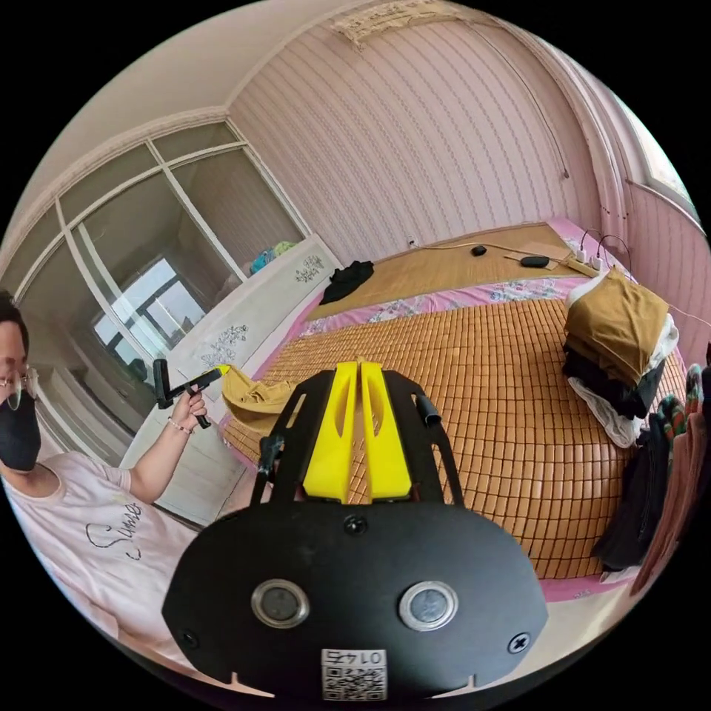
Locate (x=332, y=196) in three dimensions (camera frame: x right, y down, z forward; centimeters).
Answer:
(-21.6, -138.3, 138.8)

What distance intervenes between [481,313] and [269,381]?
1.074 m

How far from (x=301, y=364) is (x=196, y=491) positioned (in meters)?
1.258

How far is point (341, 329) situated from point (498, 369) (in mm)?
781

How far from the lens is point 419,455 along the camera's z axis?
67 mm

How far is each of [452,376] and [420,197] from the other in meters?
1.398

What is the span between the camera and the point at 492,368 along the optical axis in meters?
0.487

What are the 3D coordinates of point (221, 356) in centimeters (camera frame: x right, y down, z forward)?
(-86.0, -4.5, 113.8)

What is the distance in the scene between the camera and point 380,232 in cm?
151.9

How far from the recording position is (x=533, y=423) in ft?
1.104

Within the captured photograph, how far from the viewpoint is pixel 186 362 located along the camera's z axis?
38.84 inches

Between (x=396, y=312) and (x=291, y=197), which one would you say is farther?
(x=291, y=197)

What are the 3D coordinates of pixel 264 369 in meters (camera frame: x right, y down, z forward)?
(-0.605, 0.034, 1.253)

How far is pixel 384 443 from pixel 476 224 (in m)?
1.708

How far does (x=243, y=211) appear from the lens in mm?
1635

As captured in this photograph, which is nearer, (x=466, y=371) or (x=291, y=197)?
(x=466, y=371)

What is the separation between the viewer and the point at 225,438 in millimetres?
929

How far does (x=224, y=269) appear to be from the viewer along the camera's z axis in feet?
4.156

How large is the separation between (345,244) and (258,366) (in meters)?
1.311

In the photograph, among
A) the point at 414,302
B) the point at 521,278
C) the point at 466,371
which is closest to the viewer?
the point at 466,371

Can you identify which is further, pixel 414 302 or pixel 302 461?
pixel 414 302

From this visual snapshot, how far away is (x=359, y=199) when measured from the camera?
134.8cm

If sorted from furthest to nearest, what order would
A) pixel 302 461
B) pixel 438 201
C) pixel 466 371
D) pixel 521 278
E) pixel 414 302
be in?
pixel 438 201 → pixel 414 302 → pixel 521 278 → pixel 466 371 → pixel 302 461
